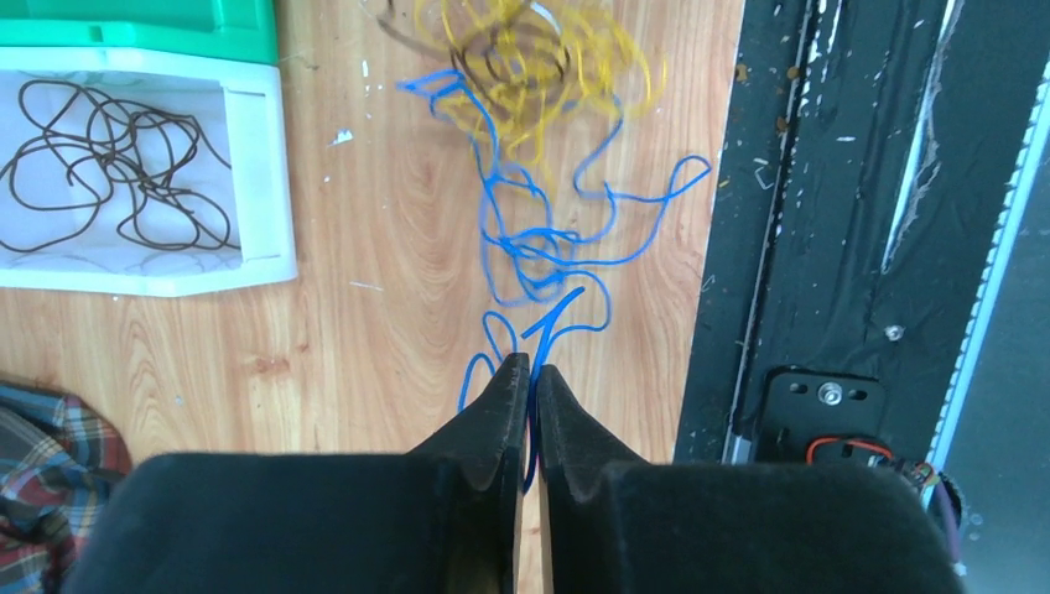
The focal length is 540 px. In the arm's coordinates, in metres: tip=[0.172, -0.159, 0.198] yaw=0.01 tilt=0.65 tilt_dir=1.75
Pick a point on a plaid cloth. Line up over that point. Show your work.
Plaid cloth: at (63, 452)
Spot straight below the gripper: (575, 263)
Offset right in the image ≈ -0.355 m
Offset up in the image ≈ -0.142 m
Image right, in the arm's axes = (cos(yaw), sin(yaw)) = (cos(0.01), sin(0.01)) = (1.000, 0.010)
Image up, in the arm's axes = (-sin(yaw), cos(yaw)) = (-0.010, 1.000)
Move = offset right × image right + offset up × image up = -0.355 × (1.000, 0.010) + (-0.142) × (-0.010, 1.000) = (-0.354, -0.146) m
New position = tip + move = (0.172, -0.159) + (-0.354, -0.146) = (-0.182, -0.305) m
Length of the move = √((-0.354)² + (-0.146)²) = 0.383 m
Already lined up (within 0.02 m)? 0.383 ≥ 0.02, so no
